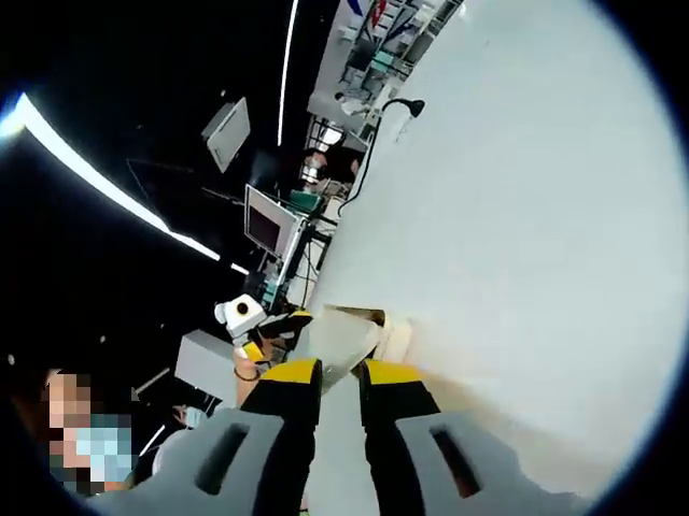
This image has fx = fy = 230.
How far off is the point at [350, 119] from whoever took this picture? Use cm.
516.8 cm.
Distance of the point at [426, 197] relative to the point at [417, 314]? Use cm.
11.6 cm.
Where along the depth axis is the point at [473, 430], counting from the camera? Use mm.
45 mm.
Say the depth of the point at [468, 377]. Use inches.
3.2 in.
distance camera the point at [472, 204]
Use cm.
13.1 cm.
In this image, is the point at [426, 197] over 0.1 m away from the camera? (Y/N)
Y.
